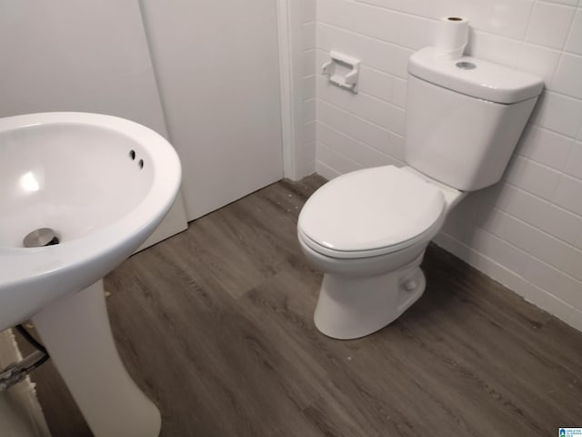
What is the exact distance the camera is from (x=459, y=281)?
156cm

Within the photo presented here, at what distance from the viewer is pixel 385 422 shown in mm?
1163

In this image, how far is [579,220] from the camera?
48.9 inches

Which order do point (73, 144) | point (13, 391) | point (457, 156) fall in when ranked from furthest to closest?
point (457, 156), point (13, 391), point (73, 144)

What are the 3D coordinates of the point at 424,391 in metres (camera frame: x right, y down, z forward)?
(0.39, 0.50, 1.23)

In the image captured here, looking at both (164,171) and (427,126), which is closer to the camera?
(164,171)

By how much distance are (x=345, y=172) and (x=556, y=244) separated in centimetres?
92

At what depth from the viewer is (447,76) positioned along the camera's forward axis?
1179 millimetres

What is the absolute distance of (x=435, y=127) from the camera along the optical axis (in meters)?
1.29

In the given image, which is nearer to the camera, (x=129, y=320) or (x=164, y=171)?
(x=164, y=171)

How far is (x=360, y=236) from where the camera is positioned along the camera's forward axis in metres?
1.12

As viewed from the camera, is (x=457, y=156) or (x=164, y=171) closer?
(x=164, y=171)

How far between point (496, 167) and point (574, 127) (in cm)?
22

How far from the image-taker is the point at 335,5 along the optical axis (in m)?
1.62

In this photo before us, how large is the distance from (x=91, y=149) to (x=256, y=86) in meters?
1.05

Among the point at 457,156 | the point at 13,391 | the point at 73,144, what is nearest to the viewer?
the point at 73,144

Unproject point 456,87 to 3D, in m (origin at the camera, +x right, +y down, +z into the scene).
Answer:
(0.46, -0.36, 1.17)

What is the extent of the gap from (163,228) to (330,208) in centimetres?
83

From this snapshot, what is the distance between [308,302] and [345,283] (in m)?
0.26

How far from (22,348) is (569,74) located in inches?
70.7

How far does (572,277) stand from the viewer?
4.35ft

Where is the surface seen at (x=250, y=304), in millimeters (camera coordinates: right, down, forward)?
(-144, 305, 1498)

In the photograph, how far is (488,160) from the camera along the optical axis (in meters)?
1.23
